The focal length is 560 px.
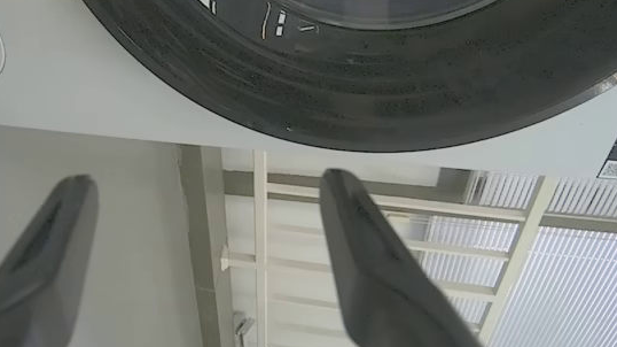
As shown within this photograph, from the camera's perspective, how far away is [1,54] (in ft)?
1.639

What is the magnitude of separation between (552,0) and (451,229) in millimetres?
1711

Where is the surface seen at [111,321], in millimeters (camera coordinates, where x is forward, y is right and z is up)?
(1259, -448, -340)

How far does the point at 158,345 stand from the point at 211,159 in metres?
0.593

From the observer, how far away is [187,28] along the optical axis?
1.381ft

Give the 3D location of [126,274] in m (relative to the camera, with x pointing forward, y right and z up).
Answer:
(1.340, -0.441, -0.247)

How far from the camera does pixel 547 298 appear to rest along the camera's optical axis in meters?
2.322

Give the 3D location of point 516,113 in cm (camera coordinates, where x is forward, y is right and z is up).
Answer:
(43.5, 15.1, 4.5)

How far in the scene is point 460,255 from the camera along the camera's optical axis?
2101 millimetres

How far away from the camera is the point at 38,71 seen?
0.509 meters

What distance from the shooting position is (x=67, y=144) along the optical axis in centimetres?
95.1

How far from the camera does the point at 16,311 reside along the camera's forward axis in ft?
0.227

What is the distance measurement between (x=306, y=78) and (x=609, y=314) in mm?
2306

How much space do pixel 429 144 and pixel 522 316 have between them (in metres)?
2.173

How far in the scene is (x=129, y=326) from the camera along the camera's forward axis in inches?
55.14

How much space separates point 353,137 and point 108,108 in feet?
0.806

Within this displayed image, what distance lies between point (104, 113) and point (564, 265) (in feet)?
6.701

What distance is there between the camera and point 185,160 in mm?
1664
